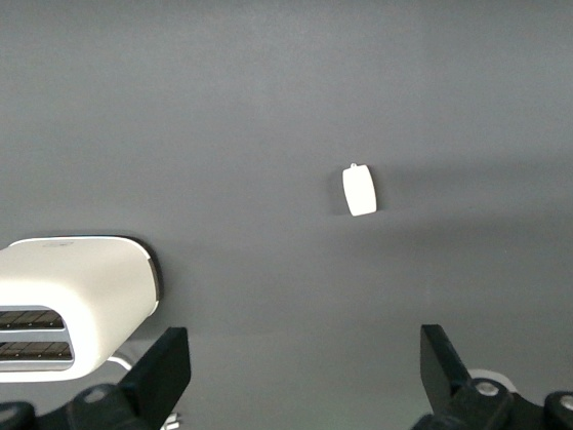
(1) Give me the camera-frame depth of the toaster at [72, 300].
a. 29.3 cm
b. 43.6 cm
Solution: b
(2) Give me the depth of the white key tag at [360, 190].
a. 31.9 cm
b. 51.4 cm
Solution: b
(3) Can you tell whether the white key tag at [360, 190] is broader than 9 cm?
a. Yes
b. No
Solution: b
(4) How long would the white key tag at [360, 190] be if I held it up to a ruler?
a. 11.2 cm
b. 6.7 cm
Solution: b
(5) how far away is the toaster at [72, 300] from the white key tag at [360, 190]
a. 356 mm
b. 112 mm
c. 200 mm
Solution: a
